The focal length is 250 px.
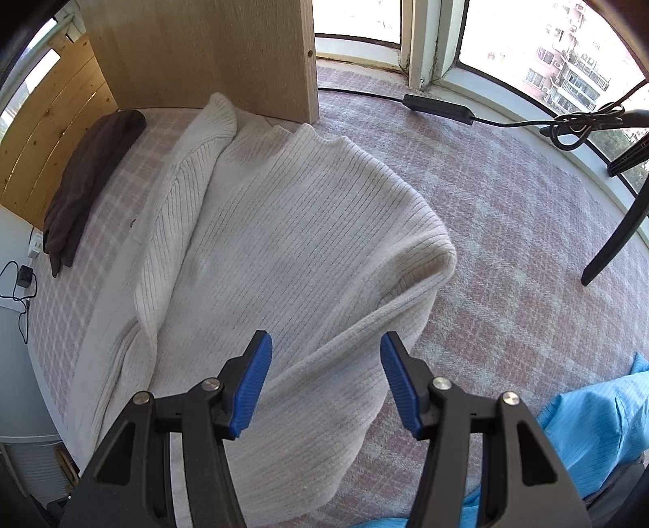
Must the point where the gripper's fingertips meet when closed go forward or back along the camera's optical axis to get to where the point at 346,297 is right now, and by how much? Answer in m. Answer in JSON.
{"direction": "forward", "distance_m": 0.065}

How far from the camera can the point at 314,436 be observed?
15.5cm

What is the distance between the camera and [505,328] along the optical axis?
19.3 centimetres

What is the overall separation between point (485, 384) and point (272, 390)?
0.19 meters

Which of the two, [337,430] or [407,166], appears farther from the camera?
[407,166]

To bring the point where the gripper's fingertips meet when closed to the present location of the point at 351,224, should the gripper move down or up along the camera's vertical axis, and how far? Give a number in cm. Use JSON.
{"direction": "up", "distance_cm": 7.8}

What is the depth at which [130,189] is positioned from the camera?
10.08 inches

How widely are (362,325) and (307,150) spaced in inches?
7.17

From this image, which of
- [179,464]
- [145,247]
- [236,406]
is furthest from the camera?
[145,247]

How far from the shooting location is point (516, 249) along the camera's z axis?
0.687ft

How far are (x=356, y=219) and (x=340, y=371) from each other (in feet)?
0.42

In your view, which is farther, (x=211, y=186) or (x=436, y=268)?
(x=211, y=186)

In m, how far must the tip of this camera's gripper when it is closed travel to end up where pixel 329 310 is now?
0.07

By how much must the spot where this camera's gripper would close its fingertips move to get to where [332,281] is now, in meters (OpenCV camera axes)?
(0.006, -0.029, 0.076)

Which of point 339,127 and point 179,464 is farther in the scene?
point 339,127

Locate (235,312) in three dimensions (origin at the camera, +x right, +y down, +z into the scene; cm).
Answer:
(-7.7, 3.5, 20.8)

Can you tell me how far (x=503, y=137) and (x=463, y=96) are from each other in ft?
0.27

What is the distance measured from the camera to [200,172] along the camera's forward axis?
235 mm

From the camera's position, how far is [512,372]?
18.1 cm

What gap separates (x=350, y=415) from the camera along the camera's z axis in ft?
0.52

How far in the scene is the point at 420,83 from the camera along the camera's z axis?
0.26 metres

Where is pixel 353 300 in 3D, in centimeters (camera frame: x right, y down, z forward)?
(2.2, 2.1, 18.9)

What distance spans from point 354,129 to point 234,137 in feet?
0.48

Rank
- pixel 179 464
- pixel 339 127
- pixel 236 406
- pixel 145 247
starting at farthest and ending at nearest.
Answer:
pixel 339 127, pixel 145 247, pixel 179 464, pixel 236 406

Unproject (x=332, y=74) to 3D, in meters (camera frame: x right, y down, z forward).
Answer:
(0.013, -0.301, 0.296)

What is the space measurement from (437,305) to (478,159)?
7.52 inches

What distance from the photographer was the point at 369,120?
269 mm
